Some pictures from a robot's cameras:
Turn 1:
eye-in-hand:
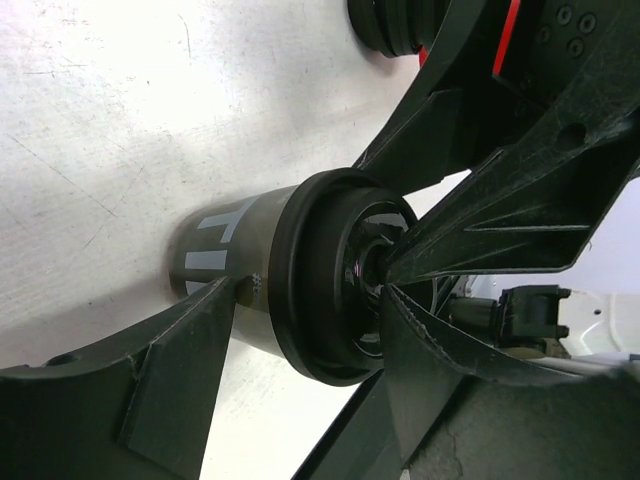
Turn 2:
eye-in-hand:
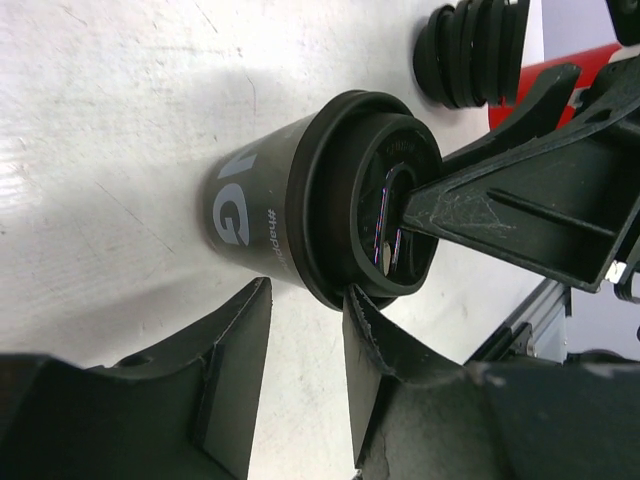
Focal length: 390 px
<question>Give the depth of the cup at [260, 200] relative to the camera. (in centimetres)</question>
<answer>15.2 cm from the camera.</answer>
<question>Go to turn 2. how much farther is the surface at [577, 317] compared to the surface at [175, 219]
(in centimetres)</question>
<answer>The surface at [577, 317] sits 51.9 cm further back.</answer>
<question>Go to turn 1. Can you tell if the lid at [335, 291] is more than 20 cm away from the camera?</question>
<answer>No</answer>
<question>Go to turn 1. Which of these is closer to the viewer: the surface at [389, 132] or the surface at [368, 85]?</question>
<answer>Pretty sure it's the surface at [389, 132].</answer>
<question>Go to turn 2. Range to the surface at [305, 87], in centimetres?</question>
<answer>About 26.0 cm.</answer>
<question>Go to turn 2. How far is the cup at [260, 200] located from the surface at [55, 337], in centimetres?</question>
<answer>It's about 10.7 cm.</answer>
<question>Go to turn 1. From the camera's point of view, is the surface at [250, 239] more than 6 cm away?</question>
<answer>Yes</answer>
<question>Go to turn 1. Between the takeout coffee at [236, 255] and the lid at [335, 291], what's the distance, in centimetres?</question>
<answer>About 4.6 cm.</answer>
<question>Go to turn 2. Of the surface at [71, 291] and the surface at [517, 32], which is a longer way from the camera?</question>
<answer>The surface at [517, 32] is the more distant one.</answer>
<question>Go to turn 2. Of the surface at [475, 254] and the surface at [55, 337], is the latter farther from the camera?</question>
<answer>No</answer>
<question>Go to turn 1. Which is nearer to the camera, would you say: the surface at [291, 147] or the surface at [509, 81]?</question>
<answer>Going with the surface at [509, 81].</answer>
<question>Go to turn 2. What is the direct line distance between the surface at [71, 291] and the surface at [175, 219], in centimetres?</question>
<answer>I get 5.7 cm.</answer>
